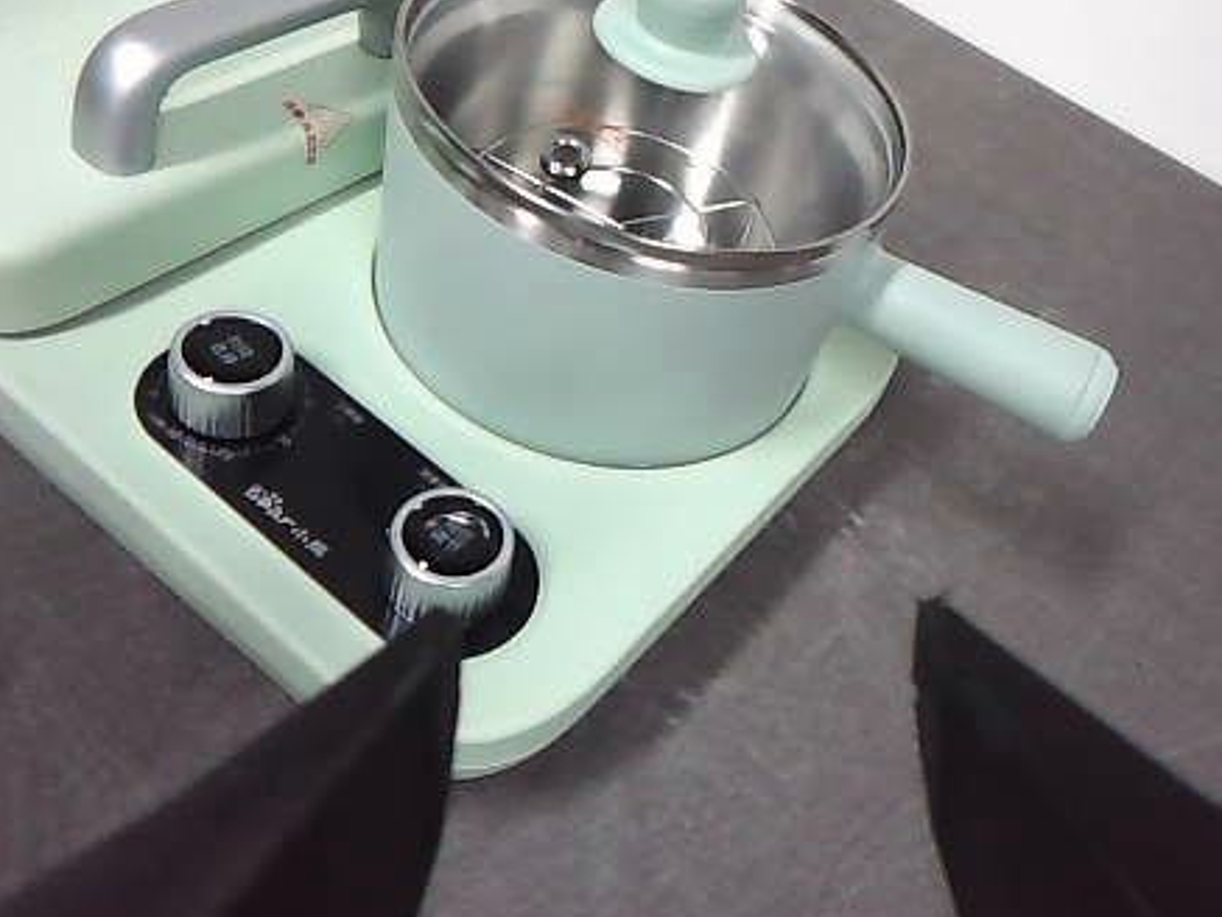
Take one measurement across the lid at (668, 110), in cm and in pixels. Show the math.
True size ≈ 15.4 cm
Edges: (401, 110), (896, 110)
Size in the image = 896 − 401 = 495 px
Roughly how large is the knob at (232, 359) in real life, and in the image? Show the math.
True size ≈ 3.7 cm
Edges: (232, 311), (232, 437)
Size in the image = 437 − 311 = 126 px
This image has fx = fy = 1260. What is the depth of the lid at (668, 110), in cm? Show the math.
Distance = focal length × true size / size in the image = 1260 × 15.4 / 495 = 39.2 cm
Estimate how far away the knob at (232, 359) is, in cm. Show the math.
Distance = focal length × true size / size in the image = 1260 × 3.7 / 126 = 37.0 cm
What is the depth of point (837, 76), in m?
0.412
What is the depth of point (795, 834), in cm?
37.9
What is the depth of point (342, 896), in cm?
9.1
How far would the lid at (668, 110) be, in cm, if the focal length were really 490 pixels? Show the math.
Distance = focal length × true size / size in the image = 490 × 15.4 / 495 = 15.2 cm
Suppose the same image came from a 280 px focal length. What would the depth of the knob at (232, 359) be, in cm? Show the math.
Distance = focal length × true size / size in the image = 280 × 3.7 / 126 = 8.2 cm
